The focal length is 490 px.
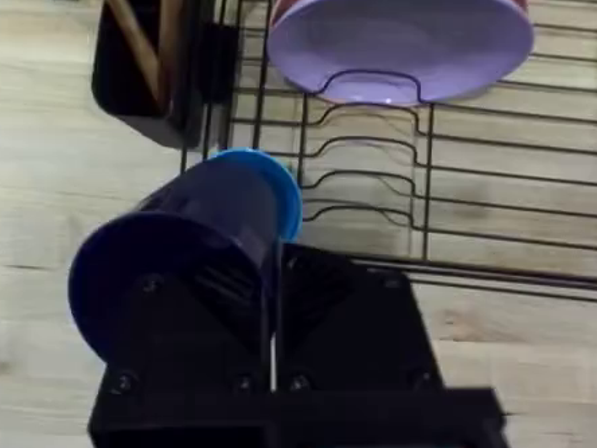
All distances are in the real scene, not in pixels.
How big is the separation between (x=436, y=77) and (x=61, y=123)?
0.32 metres

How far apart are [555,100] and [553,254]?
13.8cm

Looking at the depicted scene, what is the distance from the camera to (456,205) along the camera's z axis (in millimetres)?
438

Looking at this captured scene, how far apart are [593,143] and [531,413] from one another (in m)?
0.24

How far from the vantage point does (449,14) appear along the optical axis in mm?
328

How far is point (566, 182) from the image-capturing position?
444mm

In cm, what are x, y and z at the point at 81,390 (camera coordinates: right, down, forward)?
(-18.2, 14.0, 40.4)

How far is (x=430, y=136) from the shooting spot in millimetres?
435

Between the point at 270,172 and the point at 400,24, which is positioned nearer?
the point at 270,172

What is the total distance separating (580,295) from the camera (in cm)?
44.1

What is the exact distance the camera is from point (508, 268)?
43.8 centimetres

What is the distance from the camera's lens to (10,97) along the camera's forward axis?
418 millimetres

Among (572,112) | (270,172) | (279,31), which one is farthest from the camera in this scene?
(572,112)

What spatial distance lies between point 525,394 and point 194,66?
14.85 inches

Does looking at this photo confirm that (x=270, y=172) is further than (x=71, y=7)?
No

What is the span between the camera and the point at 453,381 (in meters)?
0.43

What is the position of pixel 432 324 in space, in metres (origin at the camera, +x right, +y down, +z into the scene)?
(0.113, 0.086, 0.431)

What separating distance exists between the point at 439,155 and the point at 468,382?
19.6 cm

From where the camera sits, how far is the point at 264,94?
43.1 cm

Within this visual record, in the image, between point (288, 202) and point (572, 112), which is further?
point (572, 112)

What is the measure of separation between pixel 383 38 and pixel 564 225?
0.761 feet

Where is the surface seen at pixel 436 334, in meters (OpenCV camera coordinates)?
(0.116, 0.094, 0.430)

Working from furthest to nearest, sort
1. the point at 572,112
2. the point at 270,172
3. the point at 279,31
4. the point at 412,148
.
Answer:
1. the point at 572,112
2. the point at 412,148
3. the point at 279,31
4. the point at 270,172
